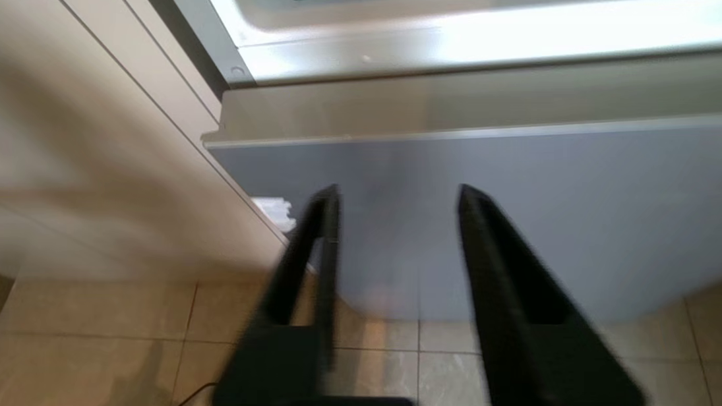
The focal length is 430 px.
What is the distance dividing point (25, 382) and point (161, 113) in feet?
3.735

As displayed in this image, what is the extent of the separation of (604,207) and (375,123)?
0.858ft

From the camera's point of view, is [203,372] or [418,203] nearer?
[418,203]

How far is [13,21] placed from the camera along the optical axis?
354 mm

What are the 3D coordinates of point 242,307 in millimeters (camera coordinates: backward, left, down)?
(-1097, 305, 266)

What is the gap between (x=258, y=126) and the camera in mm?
365

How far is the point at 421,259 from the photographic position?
0.592 meters

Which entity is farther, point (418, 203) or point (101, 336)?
point (101, 336)

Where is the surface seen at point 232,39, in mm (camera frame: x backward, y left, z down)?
(-345, 103, -131)

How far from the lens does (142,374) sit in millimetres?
1096

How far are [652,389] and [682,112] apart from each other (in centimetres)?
83.9

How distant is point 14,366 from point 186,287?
21.00 inches

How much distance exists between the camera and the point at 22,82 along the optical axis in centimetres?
42.3

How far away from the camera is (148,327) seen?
1.141m

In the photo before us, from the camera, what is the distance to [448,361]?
0.999 m

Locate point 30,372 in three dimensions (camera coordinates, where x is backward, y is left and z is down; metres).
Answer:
(-1.163, 0.901, 0.462)

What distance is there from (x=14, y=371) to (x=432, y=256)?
1.262m

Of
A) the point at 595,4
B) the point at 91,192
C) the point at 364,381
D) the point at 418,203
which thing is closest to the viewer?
the point at 595,4

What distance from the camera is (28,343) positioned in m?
1.196

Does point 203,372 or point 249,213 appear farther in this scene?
point 203,372

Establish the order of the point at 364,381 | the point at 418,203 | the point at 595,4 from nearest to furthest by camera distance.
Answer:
the point at 595,4
the point at 418,203
the point at 364,381

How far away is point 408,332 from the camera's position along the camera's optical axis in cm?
104.3

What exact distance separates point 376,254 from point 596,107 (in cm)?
32.9
